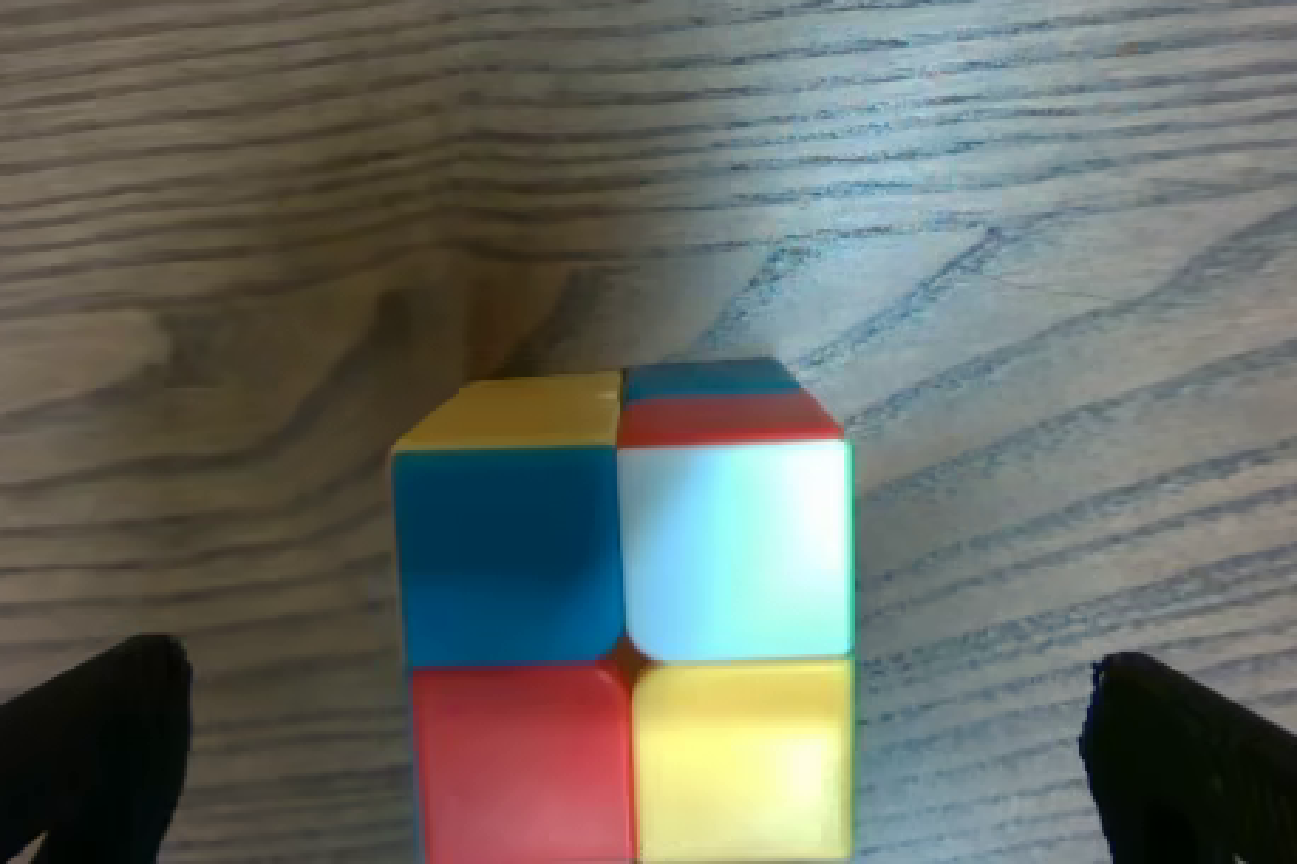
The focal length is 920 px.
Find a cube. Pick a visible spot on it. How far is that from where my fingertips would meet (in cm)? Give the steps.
Where the fingertips would meet: at (633, 683), depth ≈ 9.5 cm
Cube: at (743, 726), depth ≈ 10.1 cm
Forward = object depth − fingertip depth = 10.1 − 9.5 = 0.6 cm
Right of the fingertips ≈ 1.2 cm
Down from the fingertips ≈ 0.7 cm
Distance = √(forward² + right² + down²) = √(0.6² + 1.2² + 0.7²) = 1.5 cm
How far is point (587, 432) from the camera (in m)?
0.102
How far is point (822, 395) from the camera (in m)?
0.148
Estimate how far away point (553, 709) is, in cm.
10.1
